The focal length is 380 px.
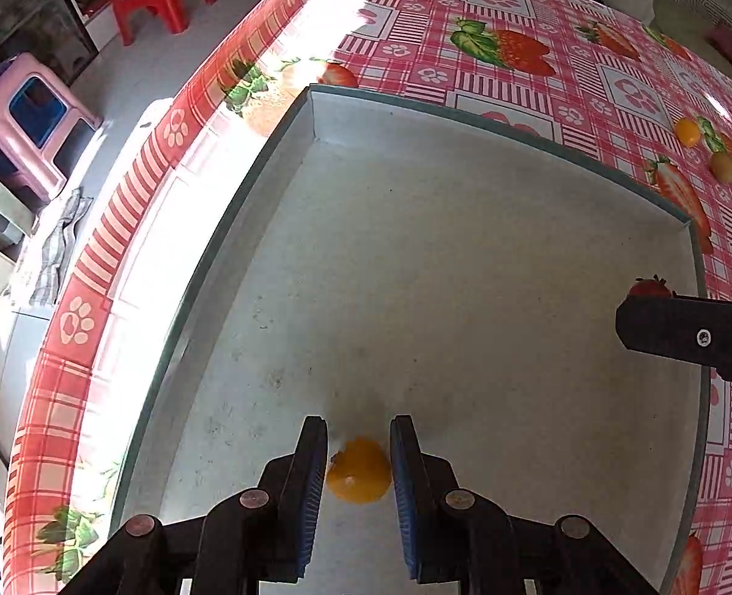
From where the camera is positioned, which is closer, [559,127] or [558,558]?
[558,558]

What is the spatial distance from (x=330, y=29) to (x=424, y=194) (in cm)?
16.9

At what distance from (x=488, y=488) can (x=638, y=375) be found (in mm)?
90

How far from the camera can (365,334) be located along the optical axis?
0.146 meters

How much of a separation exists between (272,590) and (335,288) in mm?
124

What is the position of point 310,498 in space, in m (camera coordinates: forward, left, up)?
(0.082, 0.013, -0.049)

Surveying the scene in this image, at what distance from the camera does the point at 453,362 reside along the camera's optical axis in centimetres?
14.2

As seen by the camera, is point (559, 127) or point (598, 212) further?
point (559, 127)

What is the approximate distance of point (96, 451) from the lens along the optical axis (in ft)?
0.373

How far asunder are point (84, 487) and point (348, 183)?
0.594ft

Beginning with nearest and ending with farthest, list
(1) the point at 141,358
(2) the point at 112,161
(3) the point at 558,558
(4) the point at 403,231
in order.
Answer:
(3) the point at 558,558 → (1) the point at 141,358 → (4) the point at 403,231 → (2) the point at 112,161

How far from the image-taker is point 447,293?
15.3 centimetres

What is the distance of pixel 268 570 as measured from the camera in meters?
0.060

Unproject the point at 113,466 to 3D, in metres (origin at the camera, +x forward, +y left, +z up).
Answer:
(0.117, 0.104, -0.067)

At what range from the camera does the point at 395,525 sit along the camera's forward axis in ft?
0.386

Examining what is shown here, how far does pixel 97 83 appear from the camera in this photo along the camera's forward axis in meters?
1.145

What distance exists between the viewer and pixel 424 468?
88 millimetres

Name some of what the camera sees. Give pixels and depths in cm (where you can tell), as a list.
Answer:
- shallow white rectangular tray (478,280): 15.6 cm
- pink plastic stool (29,124)
- small round orange-yellow tomato (359,479): 11.4 cm
